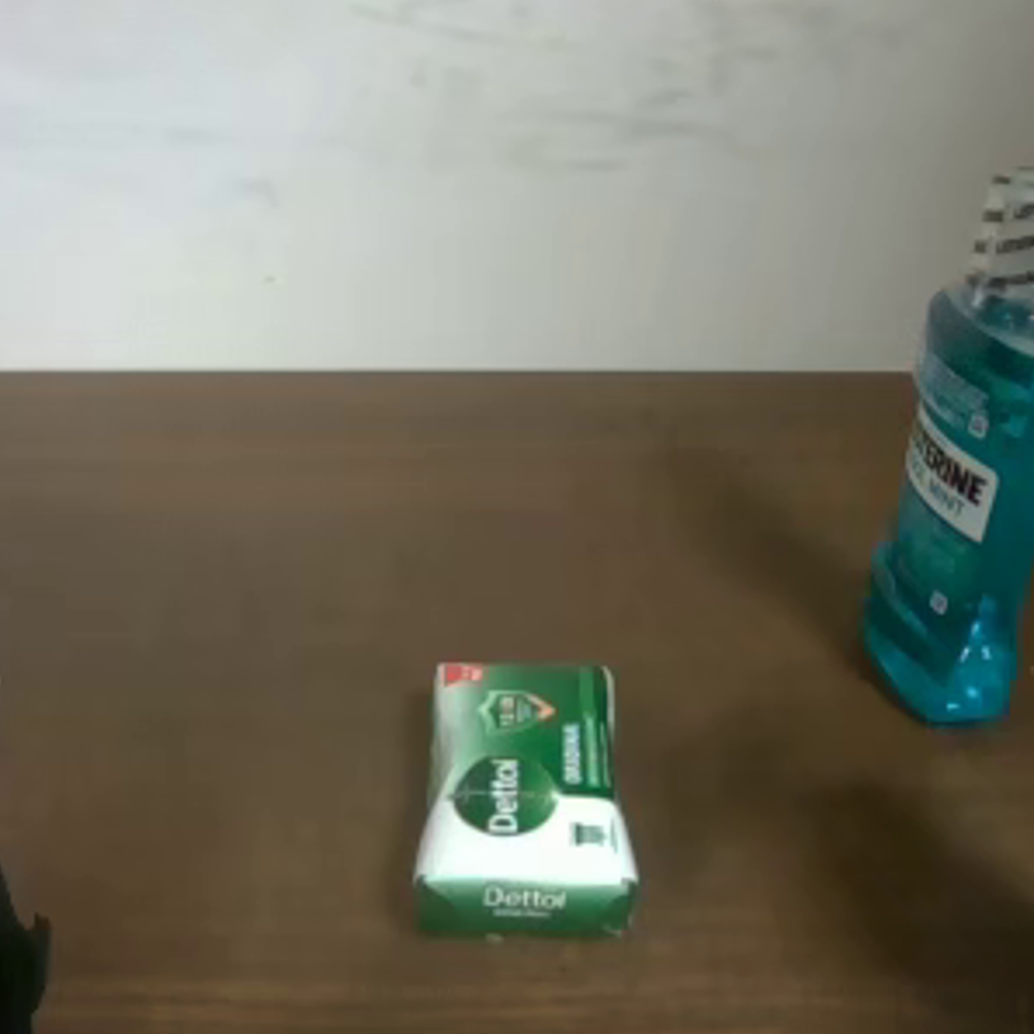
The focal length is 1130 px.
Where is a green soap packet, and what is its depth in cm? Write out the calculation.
Pixel: (522, 869)
Edges: (431, 796), (614, 802)
Apparent size = √((614 − 431)² + (802 − 796)²) = 183 px
True size ≈ 4.9 cm
Depth = focal length × true size ÷ apparent size = 1130 × 4.9 ÷ 183 = 30.3 cm
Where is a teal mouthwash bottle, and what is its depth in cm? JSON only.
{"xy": [1007, 373], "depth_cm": 32.8}
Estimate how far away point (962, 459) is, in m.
0.351
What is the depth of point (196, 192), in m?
0.570
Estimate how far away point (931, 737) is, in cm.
37.5
